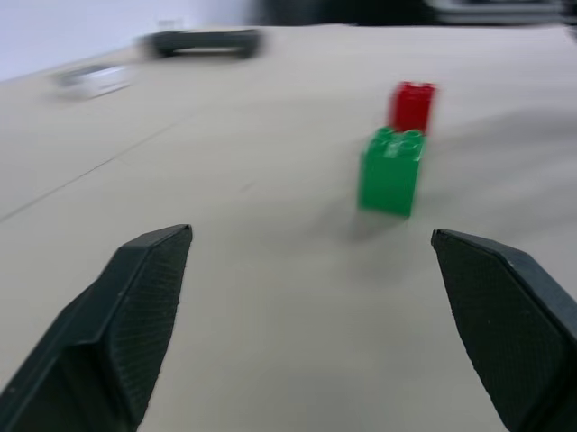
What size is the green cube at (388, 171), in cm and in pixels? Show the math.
True size ≈ 4.8 cm
Edge pixels: (381, 209), (396, 133)
Size in pixels = √((396 − 381)² + (209 − 133)²) = 77 px
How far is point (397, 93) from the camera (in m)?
0.278
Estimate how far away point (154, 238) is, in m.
0.082
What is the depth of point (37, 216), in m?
0.237
